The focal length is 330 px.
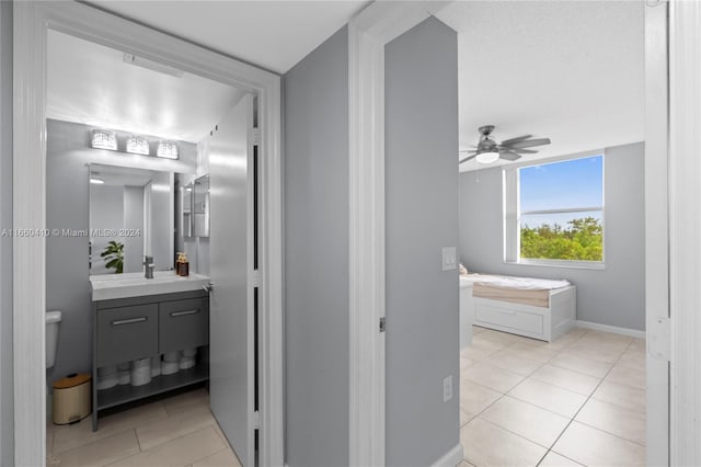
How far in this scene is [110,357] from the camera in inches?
93.3

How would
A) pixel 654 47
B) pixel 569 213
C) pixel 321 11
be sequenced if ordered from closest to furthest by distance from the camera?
1. pixel 654 47
2. pixel 321 11
3. pixel 569 213

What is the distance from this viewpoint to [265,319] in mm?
1851

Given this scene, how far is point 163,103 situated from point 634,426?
4.00m

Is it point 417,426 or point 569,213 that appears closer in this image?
point 417,426

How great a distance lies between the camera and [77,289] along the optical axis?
266cm

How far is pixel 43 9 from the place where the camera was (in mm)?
1225

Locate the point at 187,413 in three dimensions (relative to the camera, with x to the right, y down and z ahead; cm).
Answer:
(-124, 137, 252)

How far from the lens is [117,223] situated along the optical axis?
2902 millimetres

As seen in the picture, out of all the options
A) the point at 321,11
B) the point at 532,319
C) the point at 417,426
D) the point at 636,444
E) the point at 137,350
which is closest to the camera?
the point at 321,11

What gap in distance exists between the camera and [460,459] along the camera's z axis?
6.28 feet

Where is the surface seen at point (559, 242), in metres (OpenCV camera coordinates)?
(3.14, 0.14, 4.98)

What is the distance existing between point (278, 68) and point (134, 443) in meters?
2.50

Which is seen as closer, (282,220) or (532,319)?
(282,220)

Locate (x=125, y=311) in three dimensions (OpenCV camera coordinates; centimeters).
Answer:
(-165, 57, 243)

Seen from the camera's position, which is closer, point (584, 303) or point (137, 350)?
point (137, 350)

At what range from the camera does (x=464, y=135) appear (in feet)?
12.8

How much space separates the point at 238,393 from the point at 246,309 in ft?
1.83

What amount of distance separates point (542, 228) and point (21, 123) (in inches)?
226

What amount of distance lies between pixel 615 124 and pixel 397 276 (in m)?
3.49

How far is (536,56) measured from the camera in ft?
6.97

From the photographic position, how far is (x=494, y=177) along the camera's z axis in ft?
18.2

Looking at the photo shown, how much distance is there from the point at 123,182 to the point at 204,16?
2.13 metres
